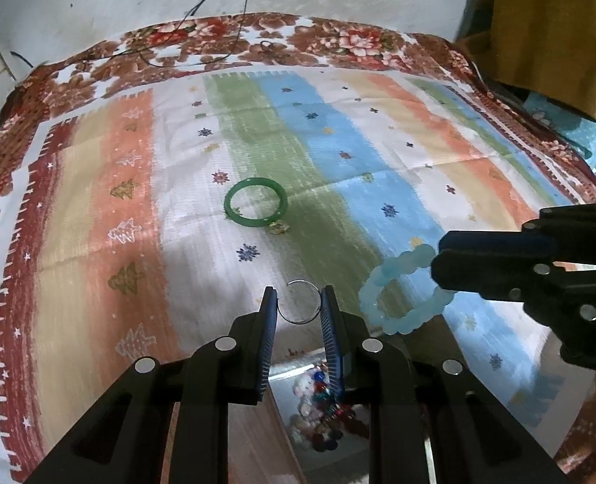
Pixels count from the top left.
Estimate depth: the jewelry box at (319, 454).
164 millimeters

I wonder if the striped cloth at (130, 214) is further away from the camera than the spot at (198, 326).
yep

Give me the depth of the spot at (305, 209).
315 millimeters

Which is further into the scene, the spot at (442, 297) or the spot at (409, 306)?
the spot at (409, 306)

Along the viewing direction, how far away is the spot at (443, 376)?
62 millimeters

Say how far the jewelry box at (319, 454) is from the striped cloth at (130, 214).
320 millimeters

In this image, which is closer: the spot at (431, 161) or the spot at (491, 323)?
the spot at (491, 323)

